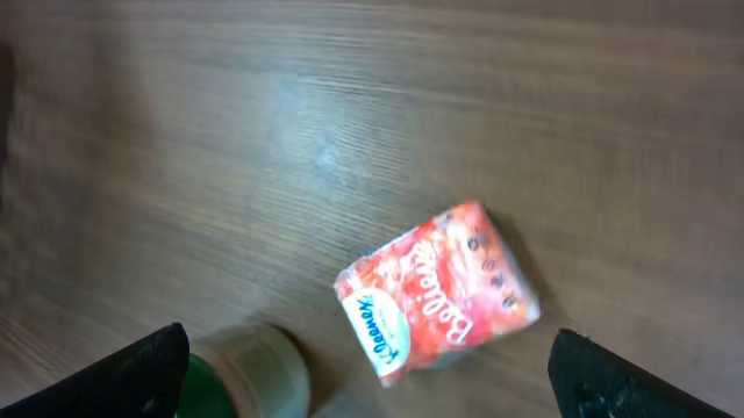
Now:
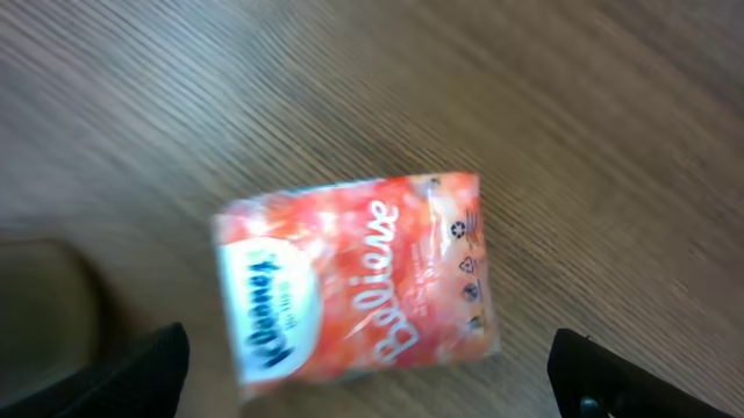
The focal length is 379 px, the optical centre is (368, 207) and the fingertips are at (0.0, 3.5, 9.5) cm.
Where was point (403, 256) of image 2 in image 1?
[444, 273]
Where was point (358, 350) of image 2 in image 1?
[437, 340]
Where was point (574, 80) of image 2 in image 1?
[548, 83]
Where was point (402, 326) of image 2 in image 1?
[460, 318]
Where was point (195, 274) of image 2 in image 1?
[341, 319]
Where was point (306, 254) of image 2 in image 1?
[386, 291]
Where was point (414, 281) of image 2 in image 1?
[457, 287]
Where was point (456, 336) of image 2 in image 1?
[499, 314]
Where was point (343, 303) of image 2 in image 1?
[417, 314]
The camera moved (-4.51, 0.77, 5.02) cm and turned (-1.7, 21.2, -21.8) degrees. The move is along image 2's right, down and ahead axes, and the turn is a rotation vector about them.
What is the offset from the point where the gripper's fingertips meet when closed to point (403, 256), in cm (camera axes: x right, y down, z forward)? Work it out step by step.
In image 1: (444, 273)
Lens distortion: small
Without the rotation = (444, 273) rotated by (1.7, -21.2, 21.8) degrees = (277, 259)
Shift in x = 277 - 403 = -126 px
Pixels from centre = 277 - 368 = -91 px
Depth = (focal length * move right - pixels from centre * move ahead) / shift = (379 * (-4.51) - (-91) * 5.02) / (-126) = (-1709.29 - (-456.82)) / (-126) = -1252.47 / (-126) = 9.9 cm
Right of the camera = (x - centre x) * depth / focal length = (403 - 368) * 9.9 / 379 = 0.9 cm
Down from the camera = (y - centre y) * depth / focal length = (256 - 207) * 9.9 / 379 = 1.3 cm
From the fingertips = (right, down, depth) - fingertips = (0.9, 1.3, 9.9) - (0.0, 3.5, 9.5) = (0.9, -2.2, 0.4) cm
Between the fingers? no
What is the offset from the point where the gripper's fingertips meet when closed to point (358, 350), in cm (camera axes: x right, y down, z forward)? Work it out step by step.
In image 1: (437, 340)
Lens distortion: small
Without the rotation = (437, 340) rotated by (1.7, -21.2, 21.8) degrees = (245, 320)
Shift in x = 245 - 358 = -113 px
Pixels from centre = 245 - 368 = -123 px
Depth = (focal length * move right - pixels from centre * move ahead) / shift = (379 * (-4.51) - (-123) * 5.02) / (-113) = (-1709.29 - (-617.46)) / (-113) = -1091.83 / (-113) = 9.7 cm
Right of the camera = (x - centre x) * depth / focal length = (358 - 368) * 9.7 / 379 = -0.3 cm
Down from the camera = (y - centre y) * depth / focal length = (350 - 207) * 9.7 / 379 = 3.7 cm
From the fingertips = (right, down, depth) - fingertips = (-0.3, 3.7, 9.7) - (0.0, 3.5, 9.5) = (-0.3, 0.2, 0.2) cm
Between the fingers? yes
